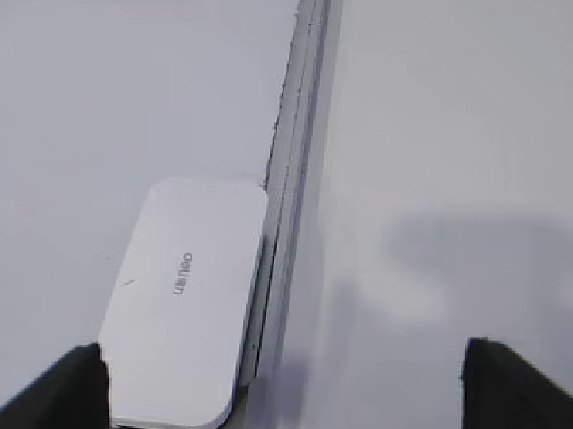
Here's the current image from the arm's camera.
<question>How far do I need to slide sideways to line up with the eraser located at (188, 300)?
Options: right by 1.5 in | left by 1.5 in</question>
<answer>left by 1.5 in</answer>
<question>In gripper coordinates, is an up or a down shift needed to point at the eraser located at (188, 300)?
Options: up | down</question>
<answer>down</answer>
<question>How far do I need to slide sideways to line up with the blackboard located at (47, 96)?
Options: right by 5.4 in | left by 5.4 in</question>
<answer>left by 5.4 in</answer>
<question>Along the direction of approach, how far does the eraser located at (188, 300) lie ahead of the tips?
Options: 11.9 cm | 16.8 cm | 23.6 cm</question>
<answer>16.8 cm</answer>
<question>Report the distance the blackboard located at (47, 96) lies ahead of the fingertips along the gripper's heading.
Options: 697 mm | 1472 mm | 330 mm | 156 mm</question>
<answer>330 mm</answer>
